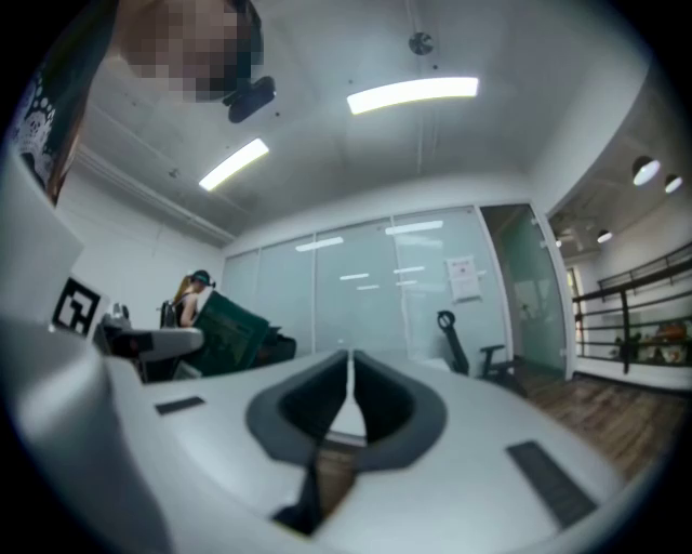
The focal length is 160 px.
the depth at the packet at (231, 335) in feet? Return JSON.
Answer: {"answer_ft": 0.6}
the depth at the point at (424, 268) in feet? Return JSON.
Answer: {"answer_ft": 5.6}
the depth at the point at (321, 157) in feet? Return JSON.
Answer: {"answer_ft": 7.7}
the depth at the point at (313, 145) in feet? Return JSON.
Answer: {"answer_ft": 7.1}
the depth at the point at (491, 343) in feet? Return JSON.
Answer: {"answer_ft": 4.2}
